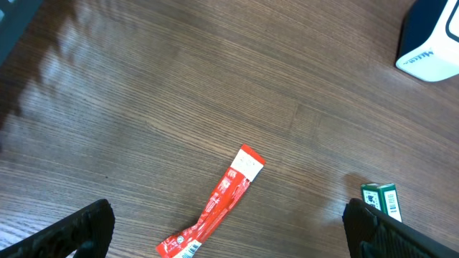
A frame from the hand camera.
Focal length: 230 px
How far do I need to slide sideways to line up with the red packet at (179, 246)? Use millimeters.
left 51
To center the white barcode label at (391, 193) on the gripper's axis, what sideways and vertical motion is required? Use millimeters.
right 201 / down 125
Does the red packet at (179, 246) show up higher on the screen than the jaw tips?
no
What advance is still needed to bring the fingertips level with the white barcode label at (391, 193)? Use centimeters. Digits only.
15
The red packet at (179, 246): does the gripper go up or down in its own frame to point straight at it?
down
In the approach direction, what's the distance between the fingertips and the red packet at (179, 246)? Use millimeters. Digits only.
91
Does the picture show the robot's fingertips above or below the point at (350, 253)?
above
